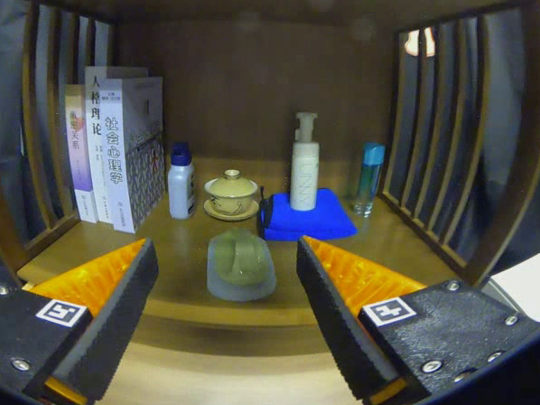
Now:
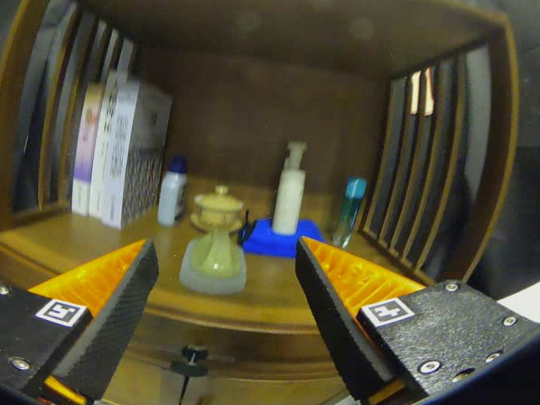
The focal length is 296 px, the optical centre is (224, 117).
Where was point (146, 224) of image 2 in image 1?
[159, 220]
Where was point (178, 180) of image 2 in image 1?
[184, 171]
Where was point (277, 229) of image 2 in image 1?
[296, 206]
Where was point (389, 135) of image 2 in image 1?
[402, 93]
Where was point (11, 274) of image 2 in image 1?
hidden
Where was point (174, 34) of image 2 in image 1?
[150, 9]
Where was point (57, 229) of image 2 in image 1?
[71, 241]
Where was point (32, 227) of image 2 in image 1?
[47, 251]
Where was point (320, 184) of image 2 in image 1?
[335, 149]
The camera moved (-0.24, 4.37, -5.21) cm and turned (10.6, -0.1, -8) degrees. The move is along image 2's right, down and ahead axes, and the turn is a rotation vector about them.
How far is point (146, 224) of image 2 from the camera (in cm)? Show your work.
Match in image 1: (159, 220)
Lens distortion: too large to triangulate
Depth ~ 44.5 cm
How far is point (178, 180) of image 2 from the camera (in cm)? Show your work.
Match in image 1: (184, 171)
Lens distortion: too large to triangulate
Depth ~ 45.8 cm
